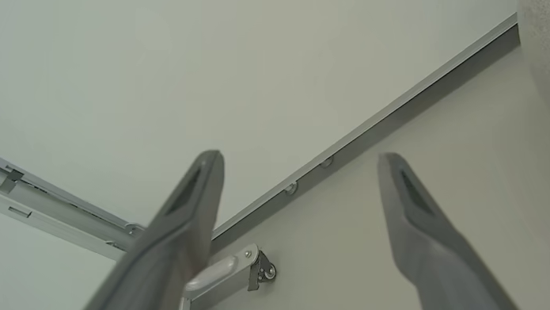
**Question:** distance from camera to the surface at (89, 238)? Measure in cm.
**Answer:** 75.6

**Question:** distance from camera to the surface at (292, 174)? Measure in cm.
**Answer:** 80.7

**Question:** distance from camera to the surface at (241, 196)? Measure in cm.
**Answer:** 84.3

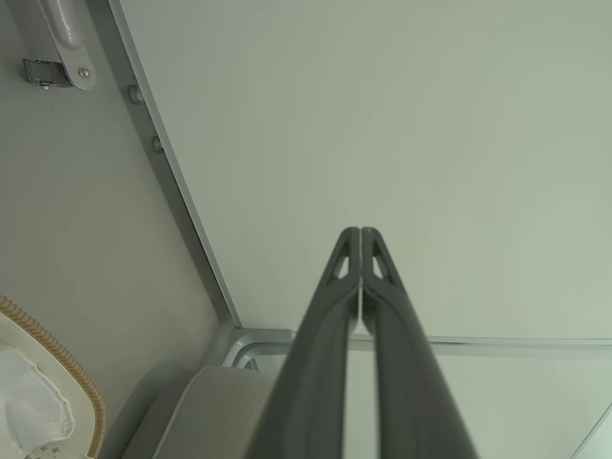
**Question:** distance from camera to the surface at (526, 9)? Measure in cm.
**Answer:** 38.9

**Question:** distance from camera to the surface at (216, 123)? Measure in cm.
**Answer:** 61.0

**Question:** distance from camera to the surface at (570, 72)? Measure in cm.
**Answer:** 41.1

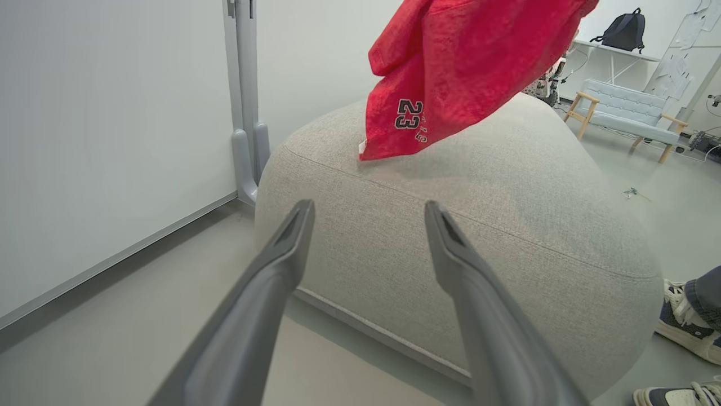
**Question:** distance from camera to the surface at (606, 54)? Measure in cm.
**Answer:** 272.2

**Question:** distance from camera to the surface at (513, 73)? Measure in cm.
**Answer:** 26.7

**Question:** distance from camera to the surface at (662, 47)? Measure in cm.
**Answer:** 247.2

